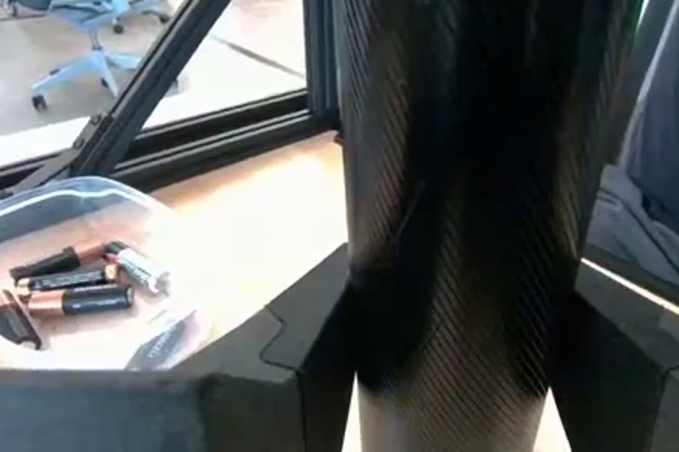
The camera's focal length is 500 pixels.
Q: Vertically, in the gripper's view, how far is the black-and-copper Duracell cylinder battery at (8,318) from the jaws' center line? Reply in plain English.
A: Nudge it 91 mm down.
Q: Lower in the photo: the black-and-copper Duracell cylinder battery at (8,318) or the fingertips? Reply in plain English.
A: The black-and-copper Duracell cylinder battery at (8,318) is lower in the photo.
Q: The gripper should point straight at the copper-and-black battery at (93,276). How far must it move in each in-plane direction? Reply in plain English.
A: The move is 177 mm to the left and 88 mm down.
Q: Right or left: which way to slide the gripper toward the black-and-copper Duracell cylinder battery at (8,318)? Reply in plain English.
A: Looks like left.
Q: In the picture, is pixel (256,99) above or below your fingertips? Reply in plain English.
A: In the picture, pixel (256,99) is above the fingertips.
